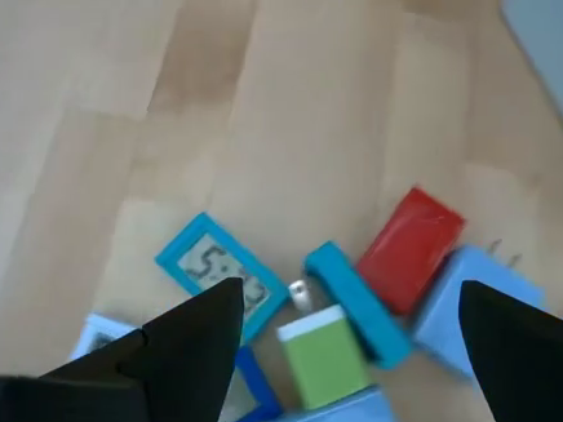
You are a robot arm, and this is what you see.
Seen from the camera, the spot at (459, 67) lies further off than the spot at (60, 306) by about 44 millimetres.
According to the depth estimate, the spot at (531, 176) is 244 millimetres from the camera.
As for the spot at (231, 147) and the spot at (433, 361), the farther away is the spot at (231, 147).
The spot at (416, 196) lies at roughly 220 millimetres from the camera.
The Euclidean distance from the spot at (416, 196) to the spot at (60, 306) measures 195 millimetres.
